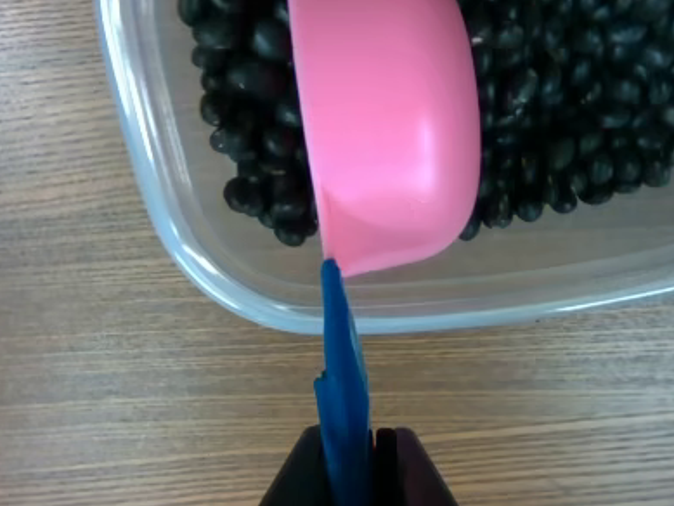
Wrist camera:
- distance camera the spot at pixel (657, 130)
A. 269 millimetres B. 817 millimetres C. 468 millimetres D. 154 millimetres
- D.
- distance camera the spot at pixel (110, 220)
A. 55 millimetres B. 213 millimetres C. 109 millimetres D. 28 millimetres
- B.
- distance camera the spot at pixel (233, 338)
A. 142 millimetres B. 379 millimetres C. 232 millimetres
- C.
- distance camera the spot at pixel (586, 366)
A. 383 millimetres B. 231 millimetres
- B.
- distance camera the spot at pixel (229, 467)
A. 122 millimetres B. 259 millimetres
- B.
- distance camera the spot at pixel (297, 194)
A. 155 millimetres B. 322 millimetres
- A.
